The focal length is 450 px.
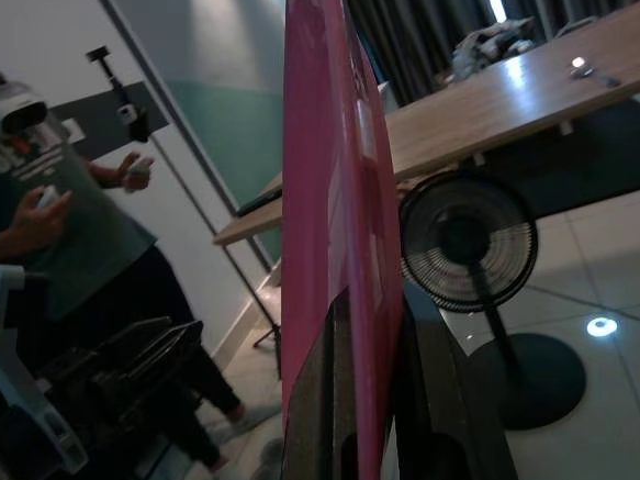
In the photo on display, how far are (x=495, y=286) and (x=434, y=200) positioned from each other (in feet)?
0.742

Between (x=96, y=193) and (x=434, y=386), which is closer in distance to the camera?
(x=434, y=386)

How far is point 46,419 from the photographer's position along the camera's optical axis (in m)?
0.271

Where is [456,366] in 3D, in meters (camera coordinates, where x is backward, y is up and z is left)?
(-0.076, -0.021, -0.023)

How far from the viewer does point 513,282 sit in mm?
919

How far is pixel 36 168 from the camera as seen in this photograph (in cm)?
95.2

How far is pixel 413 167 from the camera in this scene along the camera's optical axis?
78.0 centimetres

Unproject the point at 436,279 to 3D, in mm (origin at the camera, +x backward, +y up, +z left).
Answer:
(-1020, -90, -265)

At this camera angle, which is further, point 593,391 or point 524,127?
point 593,391

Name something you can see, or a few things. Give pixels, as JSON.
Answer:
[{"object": "person", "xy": [79, 230]}, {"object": "plate", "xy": [330, 197]}]

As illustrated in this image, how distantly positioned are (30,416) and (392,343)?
0.279 m

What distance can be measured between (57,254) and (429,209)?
81.6cm

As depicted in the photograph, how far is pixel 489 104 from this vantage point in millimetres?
842

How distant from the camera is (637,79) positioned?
0.669 metres

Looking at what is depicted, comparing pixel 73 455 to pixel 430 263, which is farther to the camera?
pixel 430 263

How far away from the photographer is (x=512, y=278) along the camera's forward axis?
92.6cm

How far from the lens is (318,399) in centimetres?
7.0

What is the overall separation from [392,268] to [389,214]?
0.43 inches
